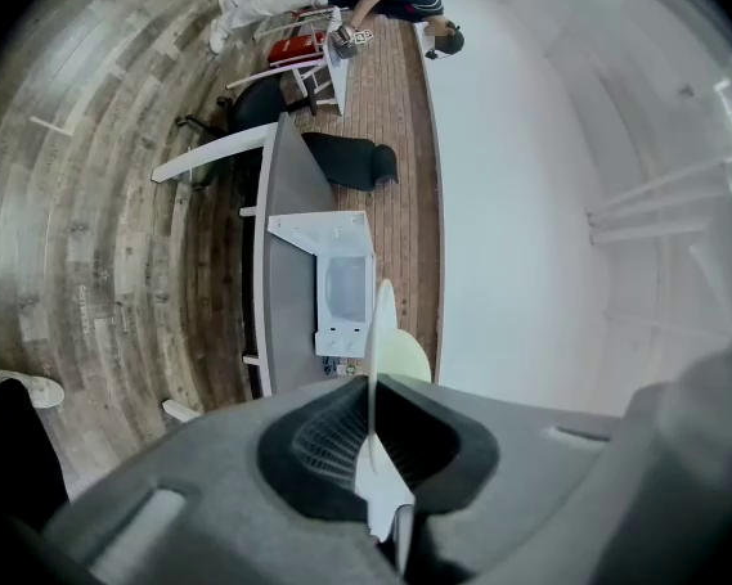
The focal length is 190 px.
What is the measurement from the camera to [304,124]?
1227 mm

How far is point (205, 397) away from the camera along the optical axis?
96.8 cm

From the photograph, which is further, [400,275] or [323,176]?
[400,275]

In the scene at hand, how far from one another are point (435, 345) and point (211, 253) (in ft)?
5.32

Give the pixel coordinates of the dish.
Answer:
[376, 345]

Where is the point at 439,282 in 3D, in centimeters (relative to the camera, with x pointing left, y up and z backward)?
(-49.9, 6.8, -126.5)

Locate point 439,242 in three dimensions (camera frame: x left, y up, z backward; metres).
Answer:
(-0.499, 0.342, -1.243)

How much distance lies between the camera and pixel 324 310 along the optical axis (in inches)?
33.25

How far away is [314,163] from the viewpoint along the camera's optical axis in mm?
746

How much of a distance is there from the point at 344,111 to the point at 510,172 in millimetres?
1359

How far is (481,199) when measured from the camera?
1068 mm

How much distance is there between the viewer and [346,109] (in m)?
1.20

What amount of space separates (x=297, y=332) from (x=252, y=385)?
1224 millimetres

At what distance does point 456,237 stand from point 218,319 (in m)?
1.65

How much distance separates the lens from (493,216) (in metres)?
1.07

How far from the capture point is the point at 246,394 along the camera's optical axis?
137.6 centimetres

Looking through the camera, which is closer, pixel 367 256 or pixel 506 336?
pixel 367 256

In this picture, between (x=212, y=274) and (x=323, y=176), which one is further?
(x=212, y=274)
